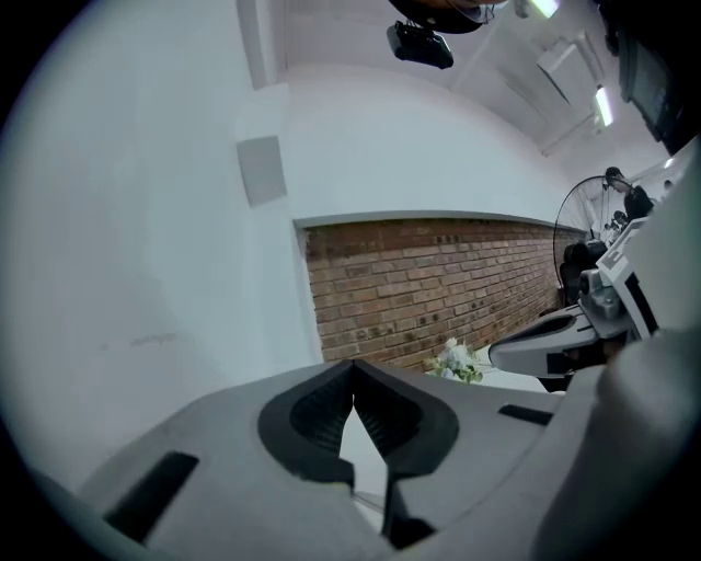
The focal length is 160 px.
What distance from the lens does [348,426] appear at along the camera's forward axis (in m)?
0.340

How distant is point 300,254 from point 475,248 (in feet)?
3.474

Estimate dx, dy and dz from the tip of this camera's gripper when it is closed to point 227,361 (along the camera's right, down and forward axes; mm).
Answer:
(-275, 123, 176)

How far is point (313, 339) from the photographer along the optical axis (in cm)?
62.0

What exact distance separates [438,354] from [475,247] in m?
0.718

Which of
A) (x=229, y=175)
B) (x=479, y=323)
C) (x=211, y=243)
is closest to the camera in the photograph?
(x=211, y=243)

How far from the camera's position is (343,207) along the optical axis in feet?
2.102

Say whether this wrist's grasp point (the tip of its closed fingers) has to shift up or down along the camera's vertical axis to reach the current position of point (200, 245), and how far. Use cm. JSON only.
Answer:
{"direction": "up", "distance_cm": 12.2}

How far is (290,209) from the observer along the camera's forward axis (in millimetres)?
602

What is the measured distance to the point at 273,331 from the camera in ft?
1.605

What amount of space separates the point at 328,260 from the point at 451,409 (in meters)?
0.744

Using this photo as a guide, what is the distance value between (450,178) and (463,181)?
111 millimetres

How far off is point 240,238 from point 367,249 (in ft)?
1.800

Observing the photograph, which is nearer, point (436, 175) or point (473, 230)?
point (436, 175)

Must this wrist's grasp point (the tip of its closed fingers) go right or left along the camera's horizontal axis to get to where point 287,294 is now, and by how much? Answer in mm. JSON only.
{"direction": "left", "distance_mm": 216}

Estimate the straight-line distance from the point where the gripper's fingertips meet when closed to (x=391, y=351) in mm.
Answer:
723

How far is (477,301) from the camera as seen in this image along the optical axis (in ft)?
2.823

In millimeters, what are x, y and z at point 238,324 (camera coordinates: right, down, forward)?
(-290, 117, 369)

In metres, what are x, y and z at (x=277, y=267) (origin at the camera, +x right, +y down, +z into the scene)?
(-0.245, -0.038, 0.522)

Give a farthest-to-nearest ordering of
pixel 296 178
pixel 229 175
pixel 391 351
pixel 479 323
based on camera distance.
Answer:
1. pixel 479 323
2. pixel 391 351
3. pixel 296 178
4. pixel 229 175

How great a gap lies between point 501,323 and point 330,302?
44.42 inches

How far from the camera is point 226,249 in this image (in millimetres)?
366

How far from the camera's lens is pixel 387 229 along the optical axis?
32.70 inches

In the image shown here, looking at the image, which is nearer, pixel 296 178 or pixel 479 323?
pixel 296 178

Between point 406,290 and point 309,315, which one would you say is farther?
point 406,290

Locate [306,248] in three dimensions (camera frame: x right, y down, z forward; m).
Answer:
(-0.213, -0.147, 0.754)

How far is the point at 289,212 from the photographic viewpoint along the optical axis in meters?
0.567
